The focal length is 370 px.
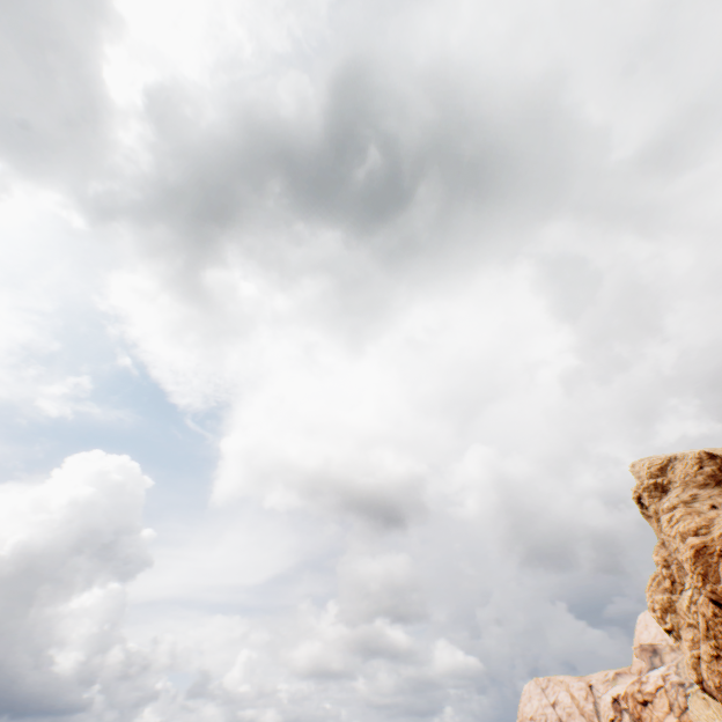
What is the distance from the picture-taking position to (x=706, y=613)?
23.9 meters

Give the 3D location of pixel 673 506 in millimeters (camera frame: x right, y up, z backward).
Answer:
(29011, -13338, -33704)

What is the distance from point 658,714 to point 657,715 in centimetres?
35

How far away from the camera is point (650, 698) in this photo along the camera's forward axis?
76.2 metres

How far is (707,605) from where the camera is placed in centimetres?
2392

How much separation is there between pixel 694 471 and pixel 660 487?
3348 mm

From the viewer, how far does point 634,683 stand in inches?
3120

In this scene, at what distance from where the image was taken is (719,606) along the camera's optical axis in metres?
23.1

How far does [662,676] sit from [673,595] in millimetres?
79781

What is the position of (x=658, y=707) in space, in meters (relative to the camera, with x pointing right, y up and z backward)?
(61.29, -70.40, -74.55)

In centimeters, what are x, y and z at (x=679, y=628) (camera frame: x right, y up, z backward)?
(2395, -1990, -2728)

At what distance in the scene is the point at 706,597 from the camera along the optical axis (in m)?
23.5

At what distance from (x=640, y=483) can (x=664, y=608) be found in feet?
40.7

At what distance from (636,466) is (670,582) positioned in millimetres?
17242

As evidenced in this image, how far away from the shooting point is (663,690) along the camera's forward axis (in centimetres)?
7519

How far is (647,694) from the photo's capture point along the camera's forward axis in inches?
3026

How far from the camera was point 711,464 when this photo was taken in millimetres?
33403
